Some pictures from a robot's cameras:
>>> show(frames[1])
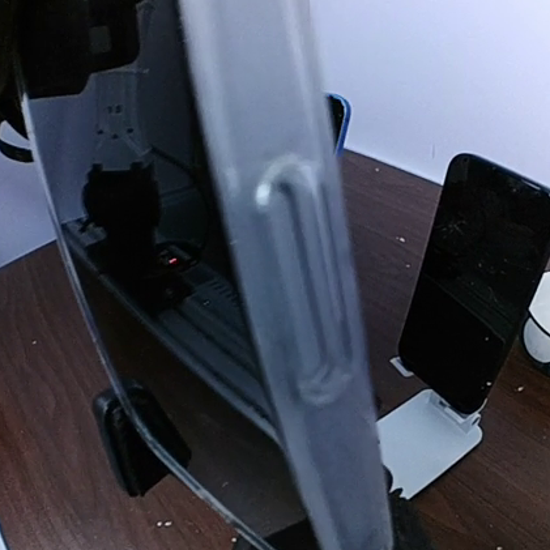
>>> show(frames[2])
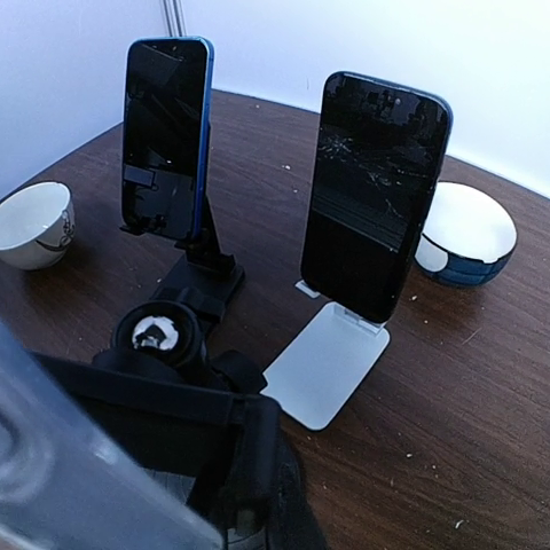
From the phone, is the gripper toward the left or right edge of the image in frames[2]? left
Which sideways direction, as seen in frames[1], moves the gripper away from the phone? left
